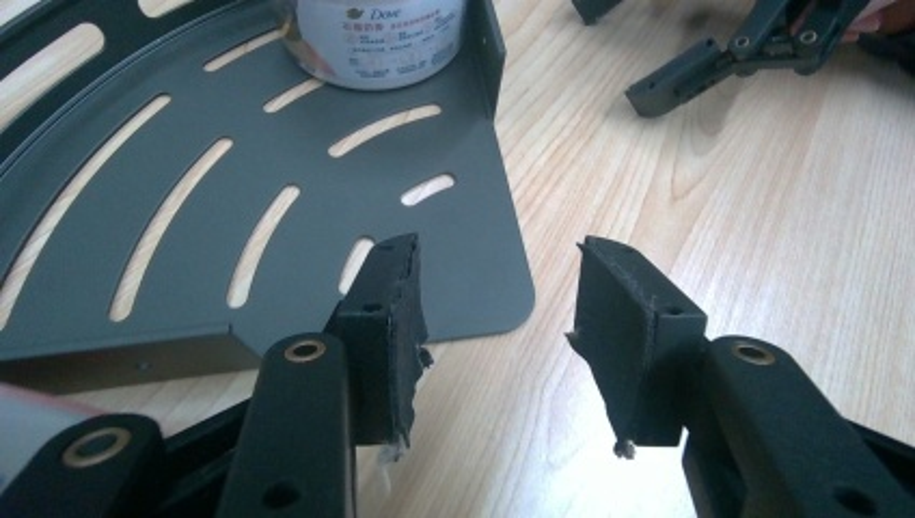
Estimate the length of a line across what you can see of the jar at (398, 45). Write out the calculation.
True size ≈ 7.9 cm
Edge pixels: (288, 45), (460, 45)
Apparent size = 460 - 288 = 172 px
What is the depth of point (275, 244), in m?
0.184
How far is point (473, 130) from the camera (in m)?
0.215
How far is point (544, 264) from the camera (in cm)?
18.9
